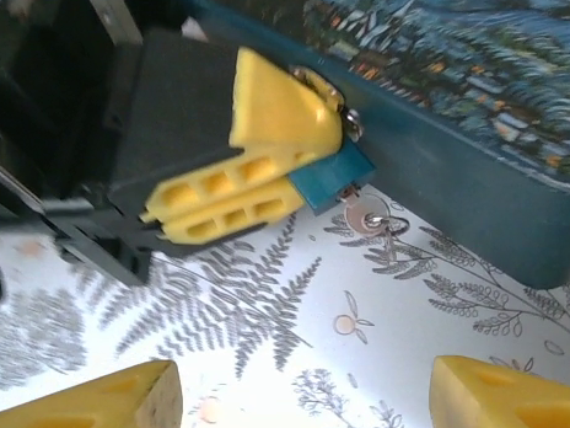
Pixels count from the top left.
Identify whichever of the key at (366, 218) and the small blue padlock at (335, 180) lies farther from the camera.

the key

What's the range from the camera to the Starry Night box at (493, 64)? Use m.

0.119m

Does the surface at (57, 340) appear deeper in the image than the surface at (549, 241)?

yes

